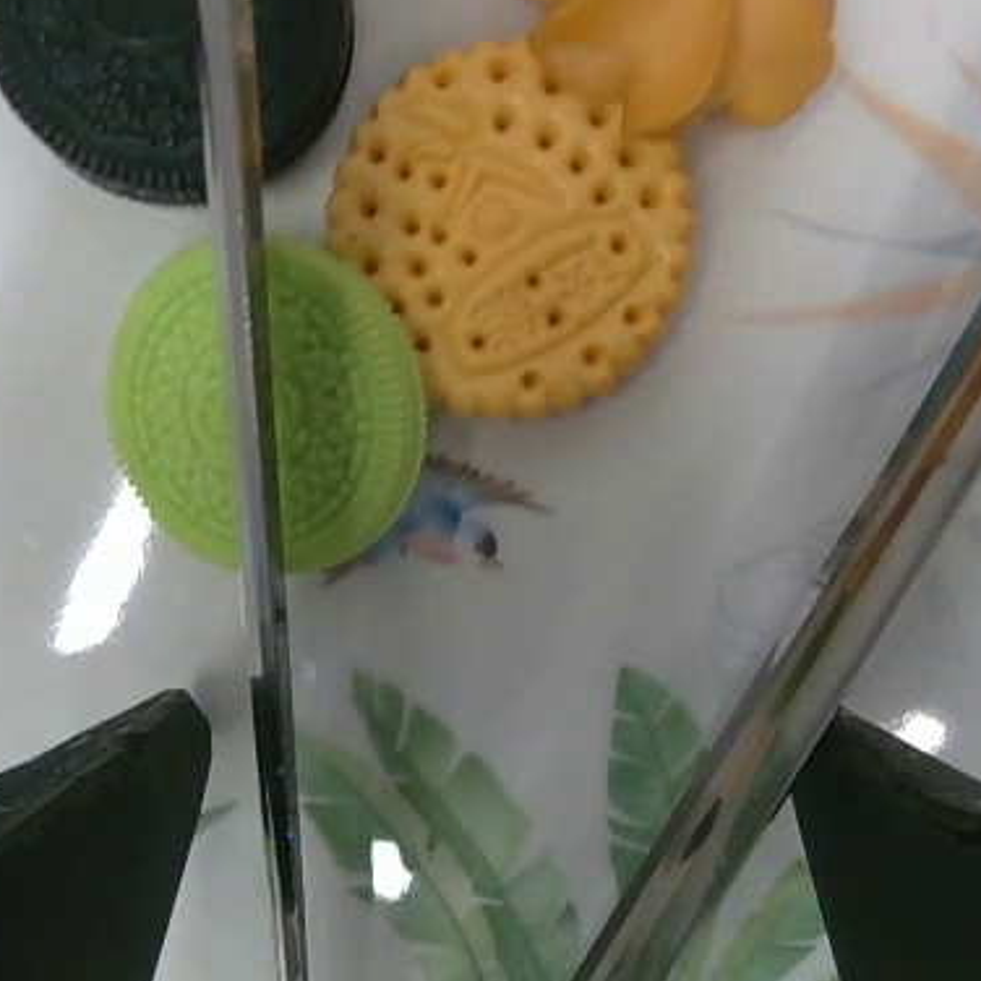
Q: If someone crossed the black cookie at x=90, y=37 over to the gripper's opposite side, would it move right or left as seen by the camera?
A: Right.
Q: Which side should I shove the black cookie at x=90, y=37 from, left or right, so it slides out of the frame across the more distant side edge?
A: Left.
